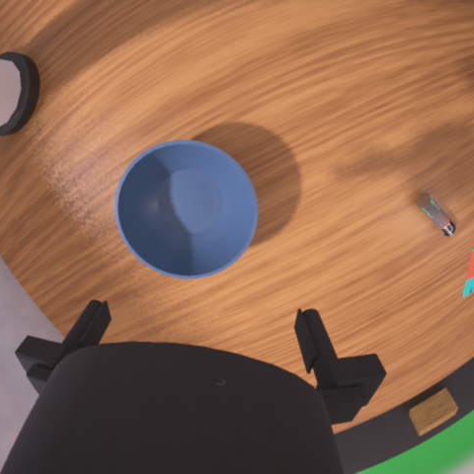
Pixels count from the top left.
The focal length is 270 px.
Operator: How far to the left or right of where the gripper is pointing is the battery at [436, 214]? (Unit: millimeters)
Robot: 233 millimeters to the right
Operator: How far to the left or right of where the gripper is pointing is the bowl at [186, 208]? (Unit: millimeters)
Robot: 25 millimeters to the left
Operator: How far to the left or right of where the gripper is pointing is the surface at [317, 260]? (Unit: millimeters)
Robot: 103 millimeters to the right
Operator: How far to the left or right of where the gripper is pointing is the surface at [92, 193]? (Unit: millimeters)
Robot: 119 millimeters to the left
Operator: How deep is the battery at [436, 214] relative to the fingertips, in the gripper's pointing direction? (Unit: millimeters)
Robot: ~125 millimeters
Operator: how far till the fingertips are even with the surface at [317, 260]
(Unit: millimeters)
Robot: ~142 millimeters
